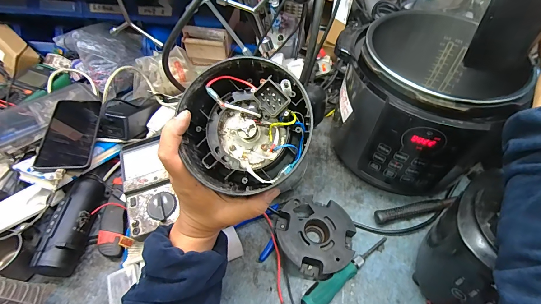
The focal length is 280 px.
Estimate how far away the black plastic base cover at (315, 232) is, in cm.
46.7
